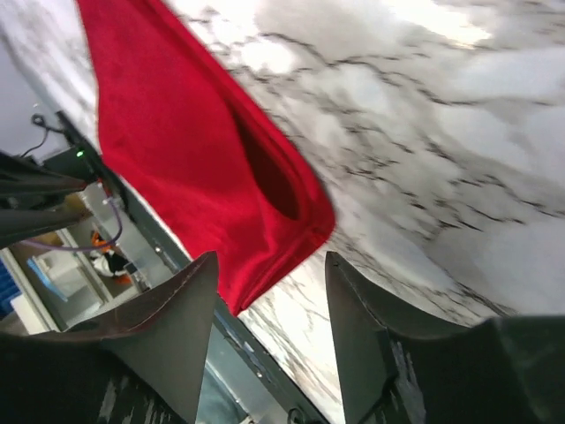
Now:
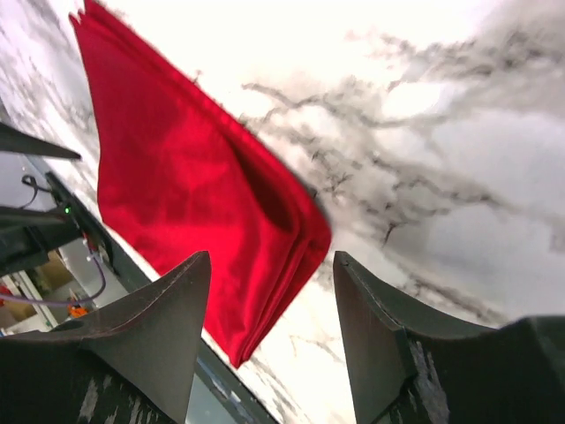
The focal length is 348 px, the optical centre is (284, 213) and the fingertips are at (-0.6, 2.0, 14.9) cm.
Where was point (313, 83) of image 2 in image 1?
[358, 40]
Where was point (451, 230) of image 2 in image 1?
[523, 244]
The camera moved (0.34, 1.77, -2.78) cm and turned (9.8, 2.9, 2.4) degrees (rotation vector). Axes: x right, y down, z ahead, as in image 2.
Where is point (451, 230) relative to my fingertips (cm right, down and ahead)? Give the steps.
In image 1: (523, 244)
Lens distortion: small
With the camera's turn undone = (523, 244) rotated by (-9.8, -2.9, -2.4) degrees = (506, 294)
Parallax in y = 294 - 230 = 64 px
Pixels from centre = 294 - 213 = 81 px
Depth = (focal length * move down - pixels from centre * move ahead) / parallax = (348 * 1.77 - 81 * (-2.78)) / 64 = (615.96 - (-225.18)) / 64 = 841.14 / 64 = 13.1 cm
Right of the camera = (x - centre x) * depth / focal length = (451 - 284) * 13.1 / 348 = 6.3 cm
Down from the camera = (y - centre y) * depth / focal length = (230 - 213) * 13.1 / 348 = 0.6 cm
Offset = (right, down, depth) - fingertips = (6.3, 0.6, 13.1) - (-0.6, 2.0, 14.9) = (6.9, -1.4, -1.8) cm
Between the fingers? no
